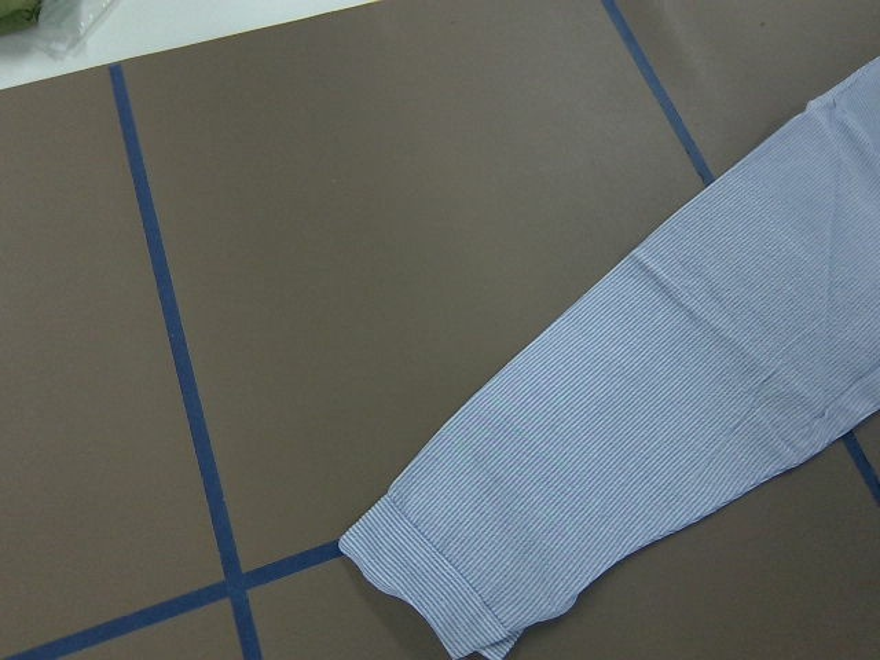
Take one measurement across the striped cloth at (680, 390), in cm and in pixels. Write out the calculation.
Real span ≈ 16.4 cm
Endpoints: (595, 286), (757, 484)
Span in the image = √((757 - 595)² + (484 - 286)²) = 256 px
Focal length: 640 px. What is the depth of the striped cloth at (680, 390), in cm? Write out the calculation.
Depth = focal length · real span / span in the image = 640 · 16.4 / 256 = 41.0 cm
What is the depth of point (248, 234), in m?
0.447
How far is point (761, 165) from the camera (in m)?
0.487
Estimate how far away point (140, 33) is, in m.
0.609
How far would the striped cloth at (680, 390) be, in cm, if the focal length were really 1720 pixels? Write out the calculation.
Depth = focal length · real span / span in the image = 1720 · 16.4 / 256 = 110.2 cm
